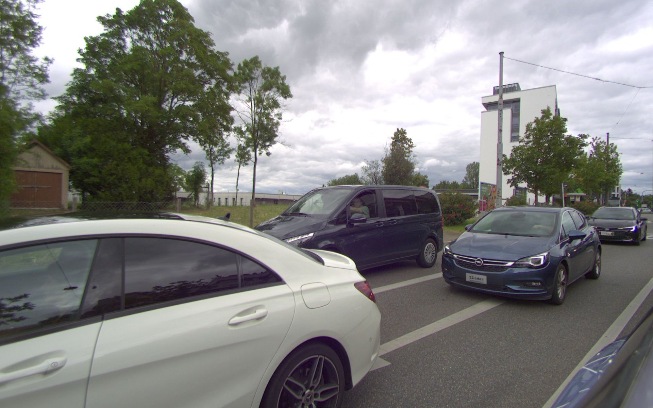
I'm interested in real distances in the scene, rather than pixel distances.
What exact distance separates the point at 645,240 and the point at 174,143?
26556mm

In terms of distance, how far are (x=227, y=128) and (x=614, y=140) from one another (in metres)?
47.5

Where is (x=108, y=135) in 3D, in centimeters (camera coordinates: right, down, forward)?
(-1338, -391, 2115)

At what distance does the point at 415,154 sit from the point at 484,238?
204ft

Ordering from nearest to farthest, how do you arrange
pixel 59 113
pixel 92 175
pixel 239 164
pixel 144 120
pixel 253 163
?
pixel 59 113, pixel 92 175, pixel 144 120, pixel 253 163, pixel 239 164

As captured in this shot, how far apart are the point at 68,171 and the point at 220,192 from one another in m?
48.3

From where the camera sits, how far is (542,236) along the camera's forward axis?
527 centimetres

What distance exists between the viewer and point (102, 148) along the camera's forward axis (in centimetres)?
2069

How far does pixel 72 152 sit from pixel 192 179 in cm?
854

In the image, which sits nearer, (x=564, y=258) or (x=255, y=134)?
(x=564, y=258)

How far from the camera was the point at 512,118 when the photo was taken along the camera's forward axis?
70833 millimetres

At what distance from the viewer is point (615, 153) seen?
140ft

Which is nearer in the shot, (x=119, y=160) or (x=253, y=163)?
(x=119, y=160)

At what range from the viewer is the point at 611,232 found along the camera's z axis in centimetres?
1289

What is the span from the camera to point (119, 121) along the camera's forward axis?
22.5 m

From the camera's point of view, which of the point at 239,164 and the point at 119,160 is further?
the point at 239,164

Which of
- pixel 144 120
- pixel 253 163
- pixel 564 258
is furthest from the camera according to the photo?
pixel 253 163

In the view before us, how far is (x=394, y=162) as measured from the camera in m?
58.0

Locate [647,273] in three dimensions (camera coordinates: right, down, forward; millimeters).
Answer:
(6953, 1508, 7226)

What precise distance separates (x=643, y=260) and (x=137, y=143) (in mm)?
26970

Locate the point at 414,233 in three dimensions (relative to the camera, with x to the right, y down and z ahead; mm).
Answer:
(2022, 699, 7383)

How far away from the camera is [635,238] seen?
1250cm

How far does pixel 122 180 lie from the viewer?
2113cm
